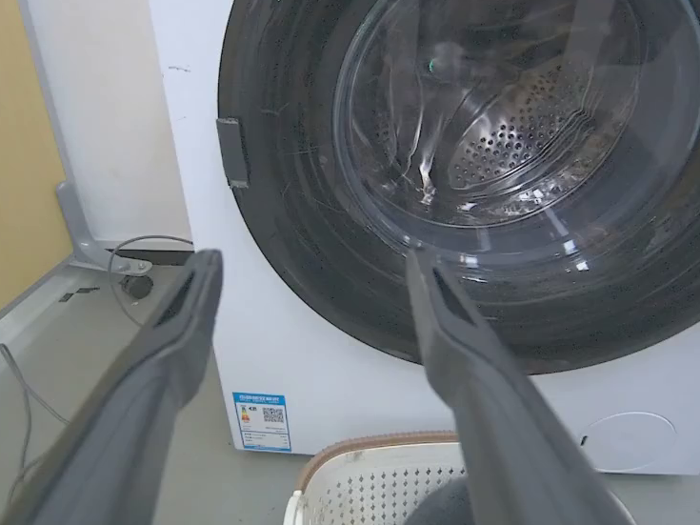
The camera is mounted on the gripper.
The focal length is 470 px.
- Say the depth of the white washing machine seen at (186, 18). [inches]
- It's roughly 14.5 in from the lens.
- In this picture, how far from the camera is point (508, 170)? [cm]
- Roughly 46.2 cm.
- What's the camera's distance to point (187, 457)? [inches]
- Depth: 27.1 in.
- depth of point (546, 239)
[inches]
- Approximately 18.9 in.
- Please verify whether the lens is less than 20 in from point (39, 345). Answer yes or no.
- no
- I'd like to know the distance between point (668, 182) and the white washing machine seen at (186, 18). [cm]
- Looks like 44.0 cm.
